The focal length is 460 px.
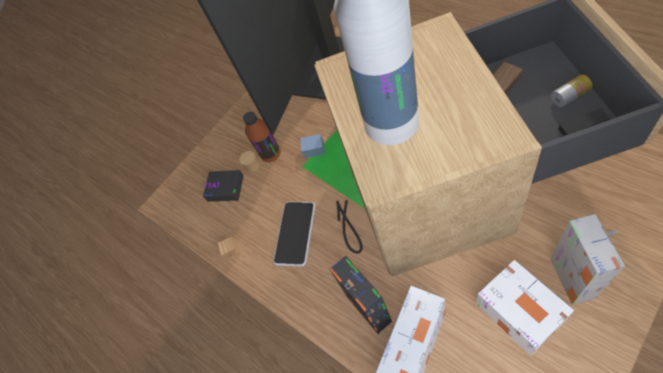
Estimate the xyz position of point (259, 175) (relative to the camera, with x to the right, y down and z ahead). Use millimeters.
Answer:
(-175, -26, 1118)

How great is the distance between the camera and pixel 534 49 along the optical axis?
3.042 ft

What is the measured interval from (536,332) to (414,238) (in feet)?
0.802

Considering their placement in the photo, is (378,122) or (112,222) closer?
(378,122)

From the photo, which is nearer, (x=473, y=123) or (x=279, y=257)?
(x=473, y=123)

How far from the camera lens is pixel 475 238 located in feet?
2.858

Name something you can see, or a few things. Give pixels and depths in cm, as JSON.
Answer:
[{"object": "cube", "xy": [229, 249], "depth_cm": 99.6}, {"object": "bottle", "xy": [261, 138], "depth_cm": 105.1}, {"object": "box", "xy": [585, 260], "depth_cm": 70.8}, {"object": "cylinder", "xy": [249, 161], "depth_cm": 110.4}]

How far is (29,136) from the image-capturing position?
7.727 ft

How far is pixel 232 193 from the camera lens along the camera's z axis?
1.074 metres

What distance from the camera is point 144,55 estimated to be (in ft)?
8.159

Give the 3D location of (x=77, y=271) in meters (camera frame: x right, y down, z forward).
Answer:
(-1.030, 0.343, 1.869)

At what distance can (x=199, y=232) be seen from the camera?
1.073 metres

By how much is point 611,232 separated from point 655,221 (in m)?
0.083

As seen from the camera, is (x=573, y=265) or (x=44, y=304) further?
(x=44, y=304)

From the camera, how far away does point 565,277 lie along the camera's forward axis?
32.02 inches

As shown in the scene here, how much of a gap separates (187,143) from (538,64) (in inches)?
62.54

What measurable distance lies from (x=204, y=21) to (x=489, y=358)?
2.310 meters

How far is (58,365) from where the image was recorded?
1.676 metres
